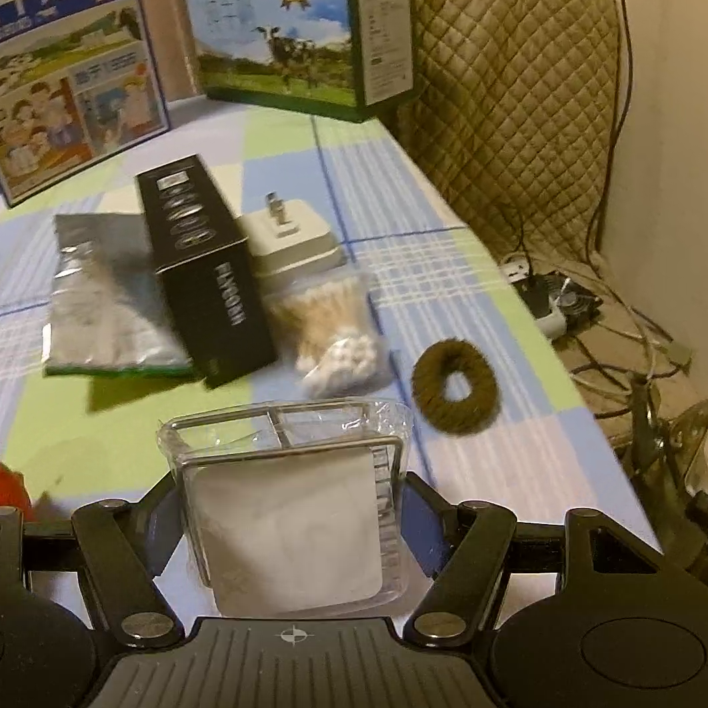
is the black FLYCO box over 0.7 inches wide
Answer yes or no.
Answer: yes
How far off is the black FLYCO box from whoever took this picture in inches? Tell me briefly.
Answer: From the viewpoint of this photo, the black FLYCO box is 8.5 inches away.
